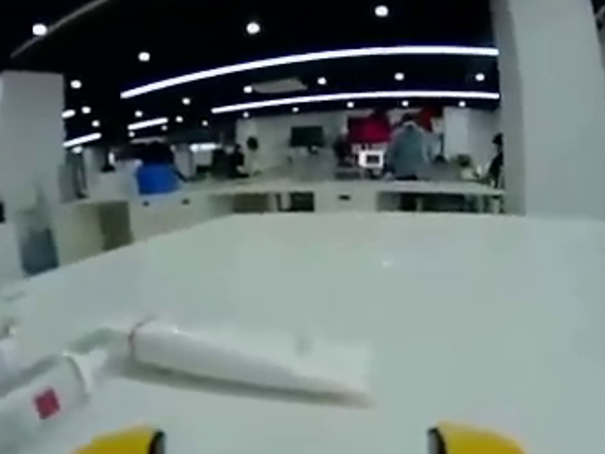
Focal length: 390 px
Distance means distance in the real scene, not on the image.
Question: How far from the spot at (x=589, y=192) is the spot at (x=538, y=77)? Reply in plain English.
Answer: The straight-line distance between the spot at (x=538, y=77) and the spot at (x=589, y=192) is 0.87 m.

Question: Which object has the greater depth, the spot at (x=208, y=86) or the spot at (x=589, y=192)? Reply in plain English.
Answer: Out of the spot at (x=208, y=86) and the spot at (x=589, y=192), the one further from the camera is the spot at (x=208, y=86).

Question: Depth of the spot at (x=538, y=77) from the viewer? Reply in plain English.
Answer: The scene depth at the spot at (x=538, y=77) is 2.15 m.

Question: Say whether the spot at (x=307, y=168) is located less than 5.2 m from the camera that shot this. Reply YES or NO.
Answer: YES

